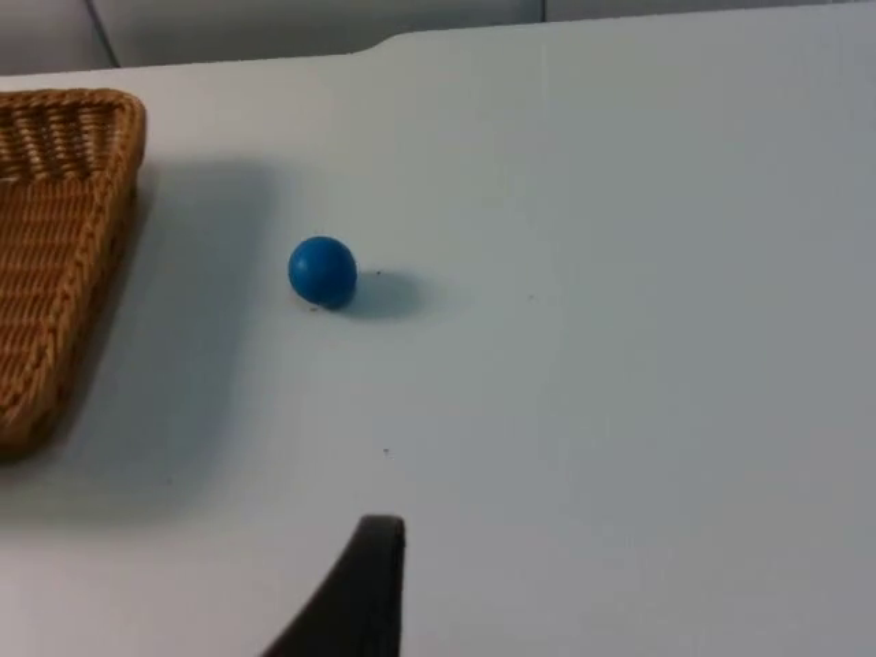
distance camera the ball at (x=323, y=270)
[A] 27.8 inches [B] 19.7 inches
B
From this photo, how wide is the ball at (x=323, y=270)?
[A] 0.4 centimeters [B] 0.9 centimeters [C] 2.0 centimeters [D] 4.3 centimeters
D
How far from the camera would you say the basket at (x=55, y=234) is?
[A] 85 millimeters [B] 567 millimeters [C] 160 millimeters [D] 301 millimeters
B
